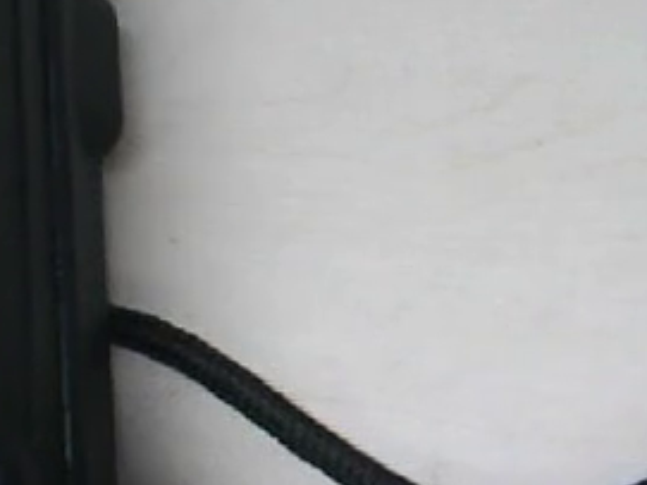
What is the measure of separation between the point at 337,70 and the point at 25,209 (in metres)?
0.067

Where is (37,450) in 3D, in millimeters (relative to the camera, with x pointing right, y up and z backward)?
(-42, -30, -171)

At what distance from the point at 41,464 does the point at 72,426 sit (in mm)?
14

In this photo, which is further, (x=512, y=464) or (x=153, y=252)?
(x=153, y=252)

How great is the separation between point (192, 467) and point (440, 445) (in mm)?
44

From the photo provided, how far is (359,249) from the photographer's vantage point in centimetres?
21.0

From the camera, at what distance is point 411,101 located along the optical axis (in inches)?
8.50

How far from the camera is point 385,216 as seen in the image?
211 mm

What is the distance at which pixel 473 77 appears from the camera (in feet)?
0.703

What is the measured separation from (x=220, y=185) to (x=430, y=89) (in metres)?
0.043

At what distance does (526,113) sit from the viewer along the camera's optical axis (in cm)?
21.0

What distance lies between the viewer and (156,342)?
8.27 inches

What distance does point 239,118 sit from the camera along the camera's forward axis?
22.4 centimetres

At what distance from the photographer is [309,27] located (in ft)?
0.742

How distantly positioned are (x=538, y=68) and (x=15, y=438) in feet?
0.361

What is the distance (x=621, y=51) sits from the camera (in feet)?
0.684

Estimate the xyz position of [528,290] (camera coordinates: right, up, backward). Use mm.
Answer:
(35, -8, -200)

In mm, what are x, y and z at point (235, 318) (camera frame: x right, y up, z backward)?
(-16, -14, -212)

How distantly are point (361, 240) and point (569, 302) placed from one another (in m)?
0.038

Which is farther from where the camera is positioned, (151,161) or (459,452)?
(151,161)
